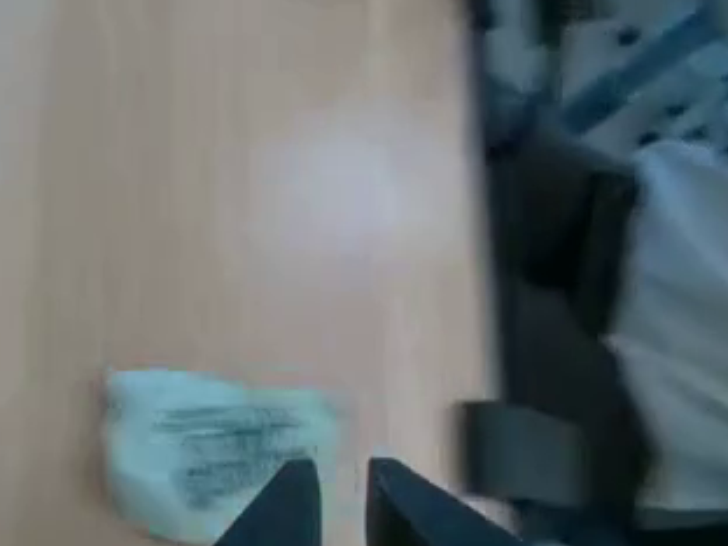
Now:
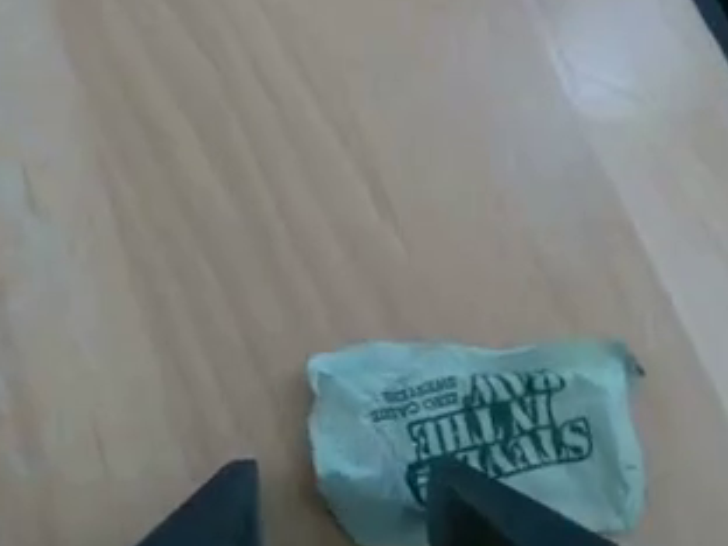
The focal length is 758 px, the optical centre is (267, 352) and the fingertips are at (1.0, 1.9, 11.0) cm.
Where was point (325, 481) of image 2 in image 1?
[116, 477]
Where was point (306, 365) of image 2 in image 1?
[107, 378]
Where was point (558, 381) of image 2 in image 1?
[297, 420]
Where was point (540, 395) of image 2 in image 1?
[283, 428]
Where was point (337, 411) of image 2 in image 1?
[132, 421]
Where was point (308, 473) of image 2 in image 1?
[97, 467]
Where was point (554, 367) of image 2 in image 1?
[295, 409]
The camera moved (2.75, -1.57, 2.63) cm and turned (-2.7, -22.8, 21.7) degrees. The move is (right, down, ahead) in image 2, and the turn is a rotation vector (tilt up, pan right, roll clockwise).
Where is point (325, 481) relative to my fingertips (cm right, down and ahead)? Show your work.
Match in image 1: (116, 477)
Lens distortion: small
Without the rotation = (116, 477) rotated by (2.7, 22.8, -21.7) degrees = (466, 432)
Parallax in x = 466 - 325 = 141 px
Pixels from centre = 466 - 267 = 199 px
Depth = (focal length * move right - pixels from centre * move ahead) / parallax = (758 * 2.75 - 199 * 2.63) / 141 = (2084.5 - 523.37) / 141 = 1561.13 / 141 = 11.1 cm
Right of the camera = (x - centre x) * depth / focal length = (325 - 267) * 11.1 / 758 = 0.8 cm
Down from the camera = (y - centre y) * depth / focal length = (481 - 352) * 11.1 / 758 = 1.9 cm
From the fingertips = (right, down, depth) - fingertips = (0.8, 1.9, 11.1) - (1.0, 1.9, 11.0) = (-0.2, 0.0, 0.1) cm
If I closed now, would that point be between the fingertips? yes
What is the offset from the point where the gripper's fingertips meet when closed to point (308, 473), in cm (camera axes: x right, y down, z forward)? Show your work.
Match in image 1: (97, 467)
Lens distortion: small
Without the rotation = (97, 467) rotated by (2.7, 22.8, -21.7) degrees = (444, 429)
Parallax in x = 444 - 308 = 136 px
Pixels from centre = 444 - 267 = 177 px
Depth = (focal length * move right - pixels from centre * move ahead) / parallax = (758 * 2.75 - 177 * 2.63) / 136 = (2084.5 - 465.51) / 136 = 1618.99 / 136 = 11.9 cm
Right of the camera = (x - centre x) * depth / focal length = (308 - 267) * 11.9 / 758 = 0.6 cm
Down from the camera = (y - centre y) * depth / focal length = (473 - 352) * 11.9 / 758 = 1.9 cm
From the fingertips = (right, down, depth) - fingertips = (0.6, 1.9, 11.9) - (1.0, 1.9, 11.0) = (-0.4, 0.0, 0.9) cm
If I closed now, would that point be between the fingertips? maybe
